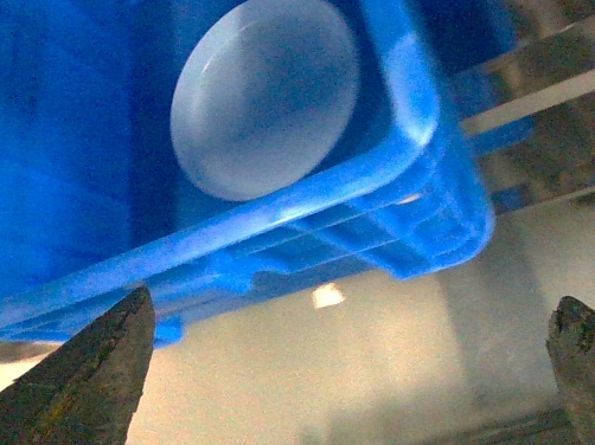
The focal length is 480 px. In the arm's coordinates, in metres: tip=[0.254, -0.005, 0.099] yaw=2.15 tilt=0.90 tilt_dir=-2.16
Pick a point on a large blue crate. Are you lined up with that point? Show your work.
Large blue crate: pixel (64, 202)
Spot straight below the gripper: (480, 326)
Gap right in the image ~ -0.315 m
Gap up in the image ~ 0.095 m
Image right, in the arm's axes = (cos(yaw), sin(yaw)) = (cos(2.15), sin(2.15)) = (-0.547, 0.837)
Image up, in the arm's axes = (-sin(yaw), cos(yaw)) = (-0.837, -0.547)
Move = gap right * image right + gap up * image up = -0.315 * (-0.547, 0.837) + 0.095 * (-0.837, -0.547) = (0.093, -0.316) m
New position = tip + move = (0.254, -0.005) + (0.093, -0.316) = (0.347, -0.321) m
Distance to move = sqrt(0.093**2 + (-0.316)**2) = 0.329 m
Lined up (within 0.02 m)? 0.329 >= 0.02, so no
